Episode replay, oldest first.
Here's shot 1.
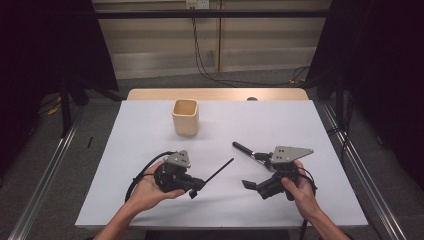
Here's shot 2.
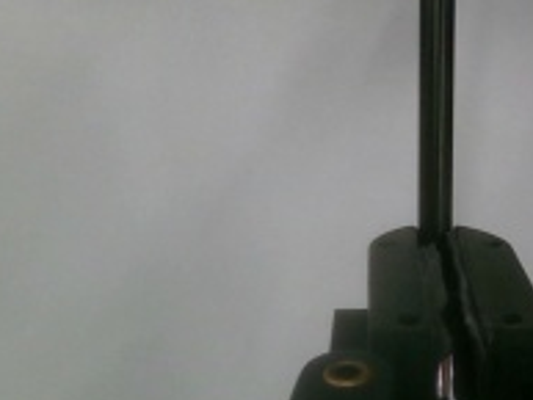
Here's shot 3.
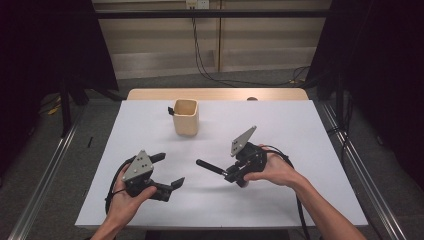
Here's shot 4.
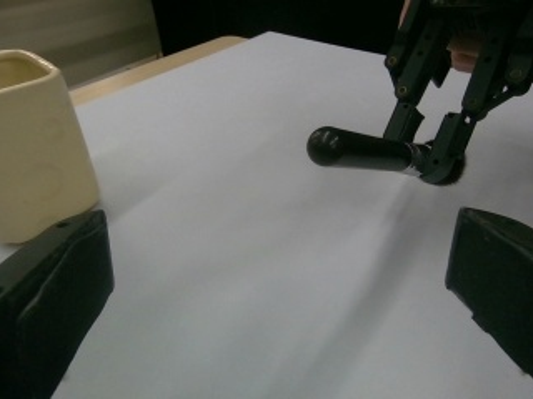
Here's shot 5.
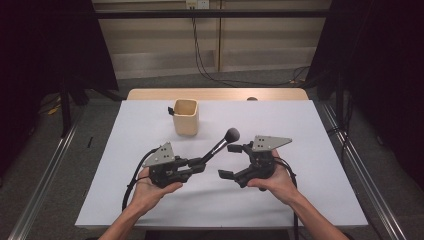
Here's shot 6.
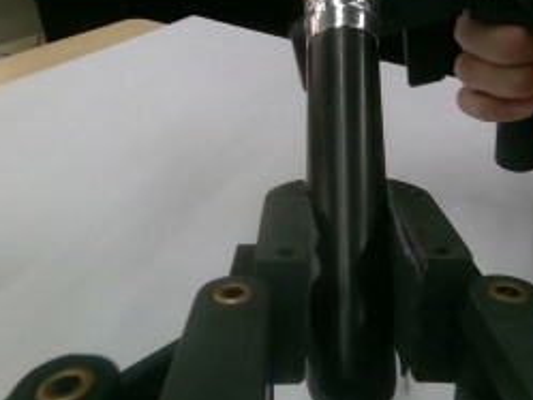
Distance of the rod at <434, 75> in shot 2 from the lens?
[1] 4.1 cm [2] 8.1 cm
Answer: [2] 8.1 cm
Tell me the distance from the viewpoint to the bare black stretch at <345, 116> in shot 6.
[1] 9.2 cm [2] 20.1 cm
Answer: [1] 9.2 cm
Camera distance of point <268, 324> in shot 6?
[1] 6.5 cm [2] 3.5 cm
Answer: [1] 6.5 cm
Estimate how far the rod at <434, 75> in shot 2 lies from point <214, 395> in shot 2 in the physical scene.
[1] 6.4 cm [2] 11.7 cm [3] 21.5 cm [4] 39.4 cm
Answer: [2] 11.7 cm
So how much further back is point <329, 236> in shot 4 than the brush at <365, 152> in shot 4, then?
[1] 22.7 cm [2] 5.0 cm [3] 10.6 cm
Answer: [3] 10.6 cm
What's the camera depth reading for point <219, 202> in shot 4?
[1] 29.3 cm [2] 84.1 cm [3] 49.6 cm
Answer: [1] 29.3 cm
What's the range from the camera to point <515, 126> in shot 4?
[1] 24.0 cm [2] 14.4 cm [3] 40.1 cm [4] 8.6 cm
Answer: [3] 40.1 cm
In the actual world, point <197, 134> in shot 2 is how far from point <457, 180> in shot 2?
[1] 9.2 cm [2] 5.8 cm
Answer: [1] 9.2 cm
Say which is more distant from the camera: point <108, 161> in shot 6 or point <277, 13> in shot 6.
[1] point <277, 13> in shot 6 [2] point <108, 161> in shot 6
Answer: [1] point <277, 13> in shot 6
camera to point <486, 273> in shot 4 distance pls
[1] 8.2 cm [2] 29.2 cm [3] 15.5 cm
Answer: [1] 8.2 cm
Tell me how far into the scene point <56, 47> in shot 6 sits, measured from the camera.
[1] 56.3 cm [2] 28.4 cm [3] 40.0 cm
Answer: [1] 56.3 cm
